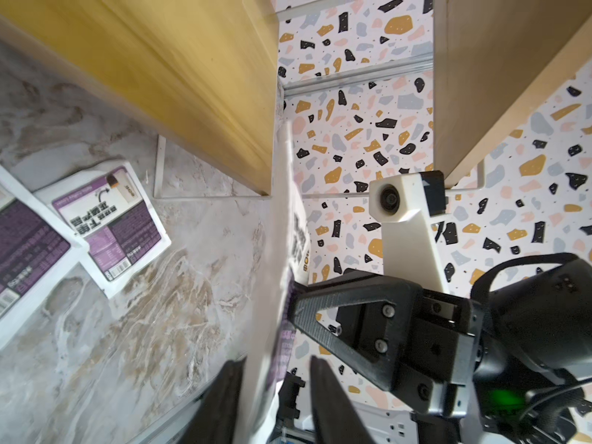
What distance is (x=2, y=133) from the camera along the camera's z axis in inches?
7.07

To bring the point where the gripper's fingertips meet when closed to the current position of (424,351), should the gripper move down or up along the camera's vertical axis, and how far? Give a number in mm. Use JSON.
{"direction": "down", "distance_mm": 21}

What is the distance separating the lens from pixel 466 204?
71.0cm

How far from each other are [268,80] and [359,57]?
23.54 inches

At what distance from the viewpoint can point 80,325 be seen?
230 millimetres

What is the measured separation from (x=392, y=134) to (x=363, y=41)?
24.5 cm

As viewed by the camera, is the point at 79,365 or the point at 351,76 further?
the point at 351,76

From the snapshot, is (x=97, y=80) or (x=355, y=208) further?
(x=355, y=208)

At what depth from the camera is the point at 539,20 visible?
0.312 ft

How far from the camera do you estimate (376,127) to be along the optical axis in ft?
2.57

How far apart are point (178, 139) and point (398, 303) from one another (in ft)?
0.53

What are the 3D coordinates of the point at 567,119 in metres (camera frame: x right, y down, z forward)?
(0.650, -0.230, 0.664)

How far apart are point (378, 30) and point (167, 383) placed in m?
0.83

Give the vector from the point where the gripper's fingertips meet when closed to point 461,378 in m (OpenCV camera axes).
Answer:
(0.101, 0.030, 0.054)

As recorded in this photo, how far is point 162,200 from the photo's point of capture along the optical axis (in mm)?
328

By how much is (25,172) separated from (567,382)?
43.1 cm

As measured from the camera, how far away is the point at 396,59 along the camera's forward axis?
0.74m

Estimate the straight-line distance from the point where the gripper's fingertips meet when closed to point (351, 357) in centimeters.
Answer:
7.3

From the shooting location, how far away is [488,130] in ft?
0.44

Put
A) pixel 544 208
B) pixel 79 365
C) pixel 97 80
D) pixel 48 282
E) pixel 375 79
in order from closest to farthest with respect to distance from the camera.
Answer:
pixel 97 80
pixel 48 282
pixel 79 365
pixel 544 208
pixel 375 79

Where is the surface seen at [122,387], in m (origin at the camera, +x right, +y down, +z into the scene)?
(-0.203, 0.182, 0.270)

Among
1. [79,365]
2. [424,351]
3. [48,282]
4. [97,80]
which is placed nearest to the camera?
[97,80]

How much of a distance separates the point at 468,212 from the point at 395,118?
31.7 centimetres

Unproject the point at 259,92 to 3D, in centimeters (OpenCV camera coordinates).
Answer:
(-3.6, -11.6, 24.2)

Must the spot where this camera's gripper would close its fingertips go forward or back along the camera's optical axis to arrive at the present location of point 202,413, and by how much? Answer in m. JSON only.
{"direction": "back", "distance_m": 0.027}

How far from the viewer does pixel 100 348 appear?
0.809ft
